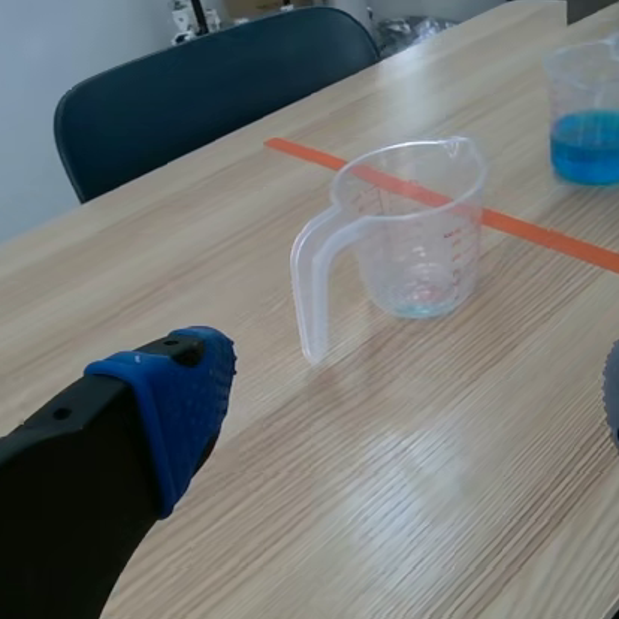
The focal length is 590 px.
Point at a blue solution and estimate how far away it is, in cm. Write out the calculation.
Location: (600, 147)
Edge pixels: (601, 111), (601, 184)
Span in the image = 184 - 111 = 73 px
Actual span ≈ 5.8 cm
Distance from the camera = focal length * actual span / span in the image = 590 * 5.8 / 73 = 46.9 cm
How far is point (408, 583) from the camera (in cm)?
26.3
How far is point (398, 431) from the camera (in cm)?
32.7
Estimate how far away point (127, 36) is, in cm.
181.3
